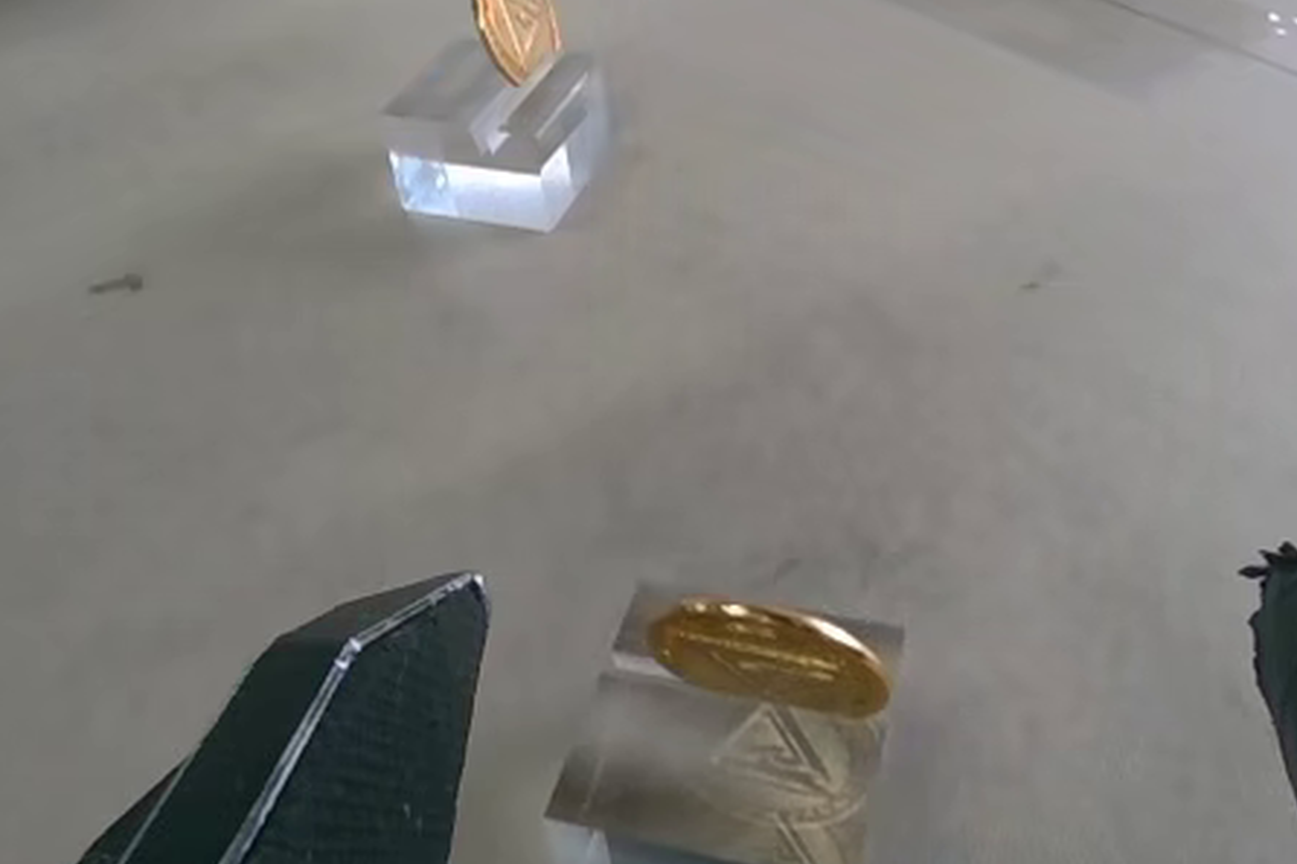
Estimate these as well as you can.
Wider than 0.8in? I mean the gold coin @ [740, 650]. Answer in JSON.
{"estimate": false}
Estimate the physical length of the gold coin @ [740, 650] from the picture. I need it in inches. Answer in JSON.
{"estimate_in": 1}
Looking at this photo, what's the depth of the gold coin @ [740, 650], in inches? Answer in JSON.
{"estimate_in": 5}
